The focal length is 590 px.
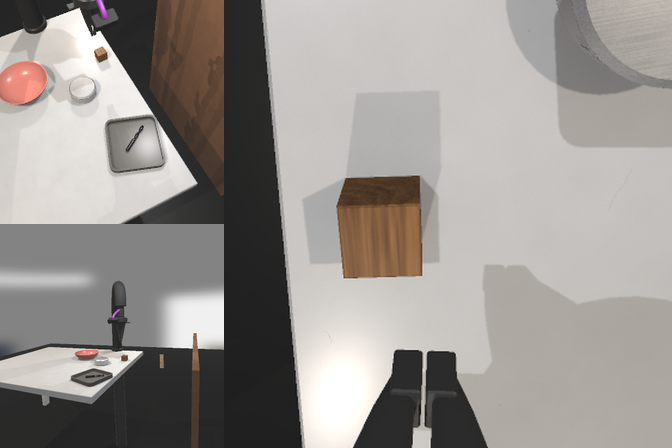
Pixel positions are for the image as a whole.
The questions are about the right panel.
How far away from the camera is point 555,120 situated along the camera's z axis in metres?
0.260

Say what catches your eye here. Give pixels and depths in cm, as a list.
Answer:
- block [381, 227]: 24.1 cm

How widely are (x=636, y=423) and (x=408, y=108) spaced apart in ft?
0.716

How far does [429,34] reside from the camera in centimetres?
24.1

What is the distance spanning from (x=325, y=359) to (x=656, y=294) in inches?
6.79

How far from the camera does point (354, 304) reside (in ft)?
0.969

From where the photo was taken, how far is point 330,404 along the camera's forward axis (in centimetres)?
32.2

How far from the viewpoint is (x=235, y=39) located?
1031mm

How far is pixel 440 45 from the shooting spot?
0.243 metres

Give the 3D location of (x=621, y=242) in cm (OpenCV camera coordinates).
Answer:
(8.3, 0.8, 28.7)

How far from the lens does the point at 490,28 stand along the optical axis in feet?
0.792

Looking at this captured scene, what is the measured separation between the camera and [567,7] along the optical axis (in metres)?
0.218

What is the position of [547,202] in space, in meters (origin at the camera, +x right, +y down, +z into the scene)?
(0.046, -0.010, 0.276)
